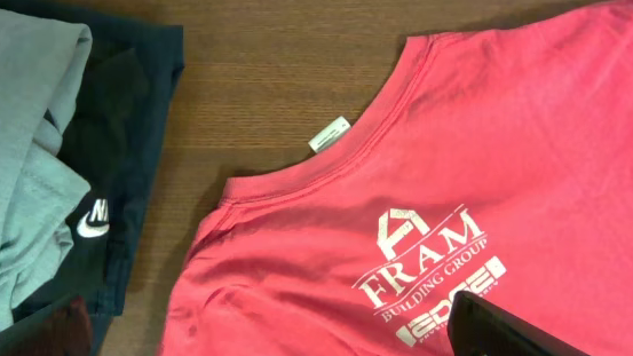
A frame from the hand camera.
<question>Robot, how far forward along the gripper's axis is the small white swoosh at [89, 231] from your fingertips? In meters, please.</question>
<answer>0.126</answer>
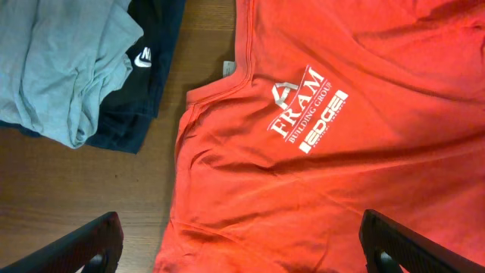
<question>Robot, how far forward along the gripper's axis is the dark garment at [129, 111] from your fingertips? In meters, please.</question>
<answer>0.211</answer>
